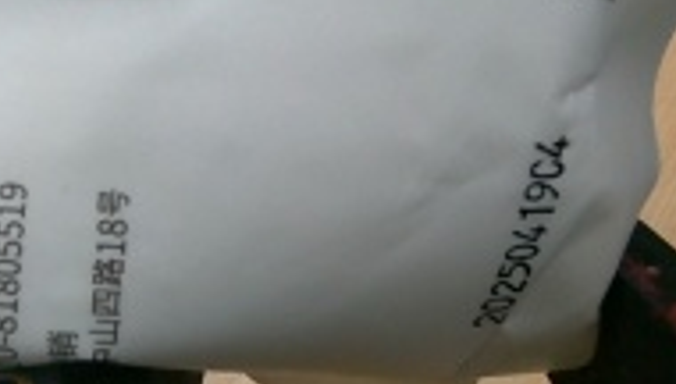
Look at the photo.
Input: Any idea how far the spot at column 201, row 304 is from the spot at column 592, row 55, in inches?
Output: 1.4
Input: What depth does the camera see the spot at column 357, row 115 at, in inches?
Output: 2.2
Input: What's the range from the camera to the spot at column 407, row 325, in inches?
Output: 2.5
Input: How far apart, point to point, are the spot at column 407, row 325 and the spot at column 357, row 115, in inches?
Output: 0.7
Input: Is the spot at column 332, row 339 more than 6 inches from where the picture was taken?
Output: no
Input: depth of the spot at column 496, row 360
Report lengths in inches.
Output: 2.8
